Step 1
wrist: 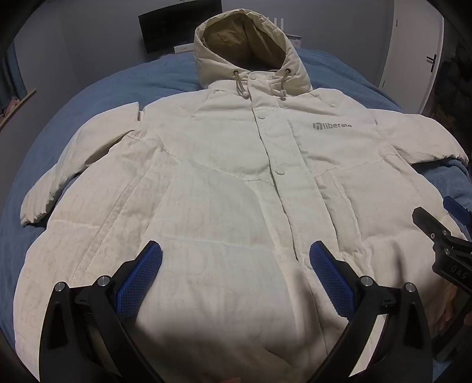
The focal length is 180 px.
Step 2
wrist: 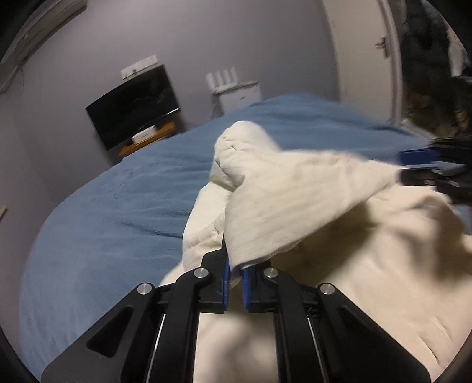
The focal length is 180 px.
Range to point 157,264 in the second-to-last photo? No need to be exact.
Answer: Approx. 0.10 metres.
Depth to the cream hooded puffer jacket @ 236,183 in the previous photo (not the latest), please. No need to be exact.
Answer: Approx. 0.22 metres.
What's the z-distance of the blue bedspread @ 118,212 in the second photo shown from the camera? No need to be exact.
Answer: Approx. 0.42 metres.
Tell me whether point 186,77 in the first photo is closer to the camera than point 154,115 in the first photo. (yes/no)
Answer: No.
